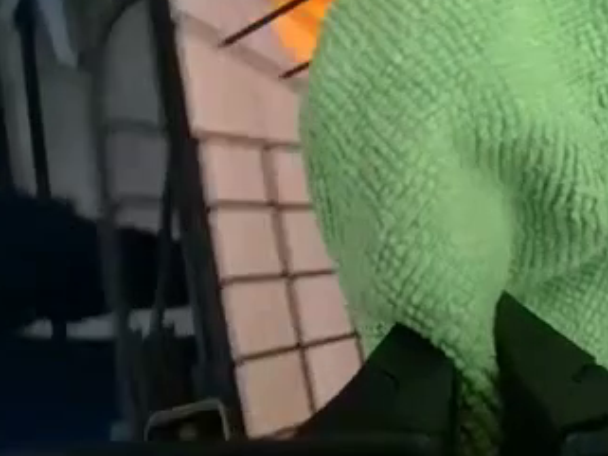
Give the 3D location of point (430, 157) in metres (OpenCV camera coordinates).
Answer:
(0.020, -0.011, 0.094)

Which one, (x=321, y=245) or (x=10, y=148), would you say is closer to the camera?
(x=321, y=245)

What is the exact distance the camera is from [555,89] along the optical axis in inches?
4.03

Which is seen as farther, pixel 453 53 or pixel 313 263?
pixel 313 263

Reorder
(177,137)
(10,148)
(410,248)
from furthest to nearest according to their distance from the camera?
(10,148) → (177,137) → (410,248)

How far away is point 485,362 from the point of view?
0.08 metres

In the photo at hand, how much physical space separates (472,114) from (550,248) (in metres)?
0.03

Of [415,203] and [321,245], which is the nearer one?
[415,203]

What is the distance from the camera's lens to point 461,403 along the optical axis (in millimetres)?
79

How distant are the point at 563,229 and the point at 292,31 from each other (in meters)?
0.23

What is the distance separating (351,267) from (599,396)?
4.4 cm

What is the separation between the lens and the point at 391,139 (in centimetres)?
9.6

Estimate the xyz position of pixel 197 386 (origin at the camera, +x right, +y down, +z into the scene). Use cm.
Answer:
(-5.0, 7.9, 31.9)

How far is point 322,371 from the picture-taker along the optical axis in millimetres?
299

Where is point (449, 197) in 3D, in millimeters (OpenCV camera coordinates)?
(23, -5, 94)

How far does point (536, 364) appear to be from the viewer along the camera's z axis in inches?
2.82

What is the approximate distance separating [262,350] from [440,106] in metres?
0.24

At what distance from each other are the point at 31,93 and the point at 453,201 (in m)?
2.24

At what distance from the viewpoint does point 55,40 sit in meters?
1.94

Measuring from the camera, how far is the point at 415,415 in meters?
0.06

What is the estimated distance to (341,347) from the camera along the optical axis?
0.967ft

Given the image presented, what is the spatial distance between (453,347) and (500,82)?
0.152 ft

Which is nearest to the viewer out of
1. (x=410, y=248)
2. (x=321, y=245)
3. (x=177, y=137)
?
(x=410, y=248)
